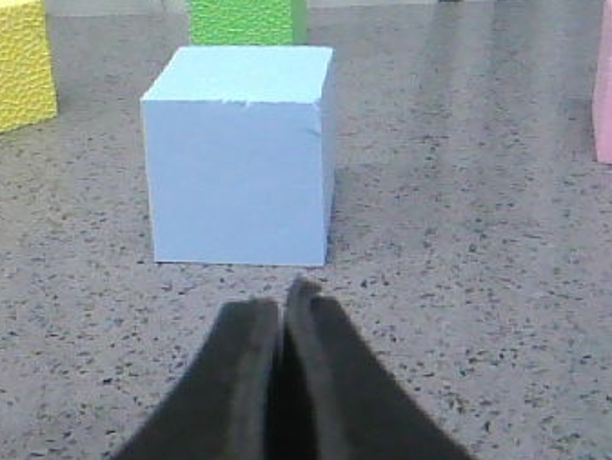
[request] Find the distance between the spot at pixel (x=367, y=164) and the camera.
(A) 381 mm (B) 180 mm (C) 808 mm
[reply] (A)
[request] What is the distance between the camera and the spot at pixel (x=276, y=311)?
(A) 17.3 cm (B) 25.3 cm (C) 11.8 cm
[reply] (C)
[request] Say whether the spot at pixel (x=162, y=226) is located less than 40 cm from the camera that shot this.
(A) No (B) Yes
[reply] (B)
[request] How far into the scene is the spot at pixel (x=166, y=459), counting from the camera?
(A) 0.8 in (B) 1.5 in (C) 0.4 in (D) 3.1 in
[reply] (D)
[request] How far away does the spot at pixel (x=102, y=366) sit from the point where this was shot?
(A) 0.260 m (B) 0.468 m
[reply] (A)
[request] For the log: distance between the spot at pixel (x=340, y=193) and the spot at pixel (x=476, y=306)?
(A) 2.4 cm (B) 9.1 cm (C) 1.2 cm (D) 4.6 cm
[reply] (B)
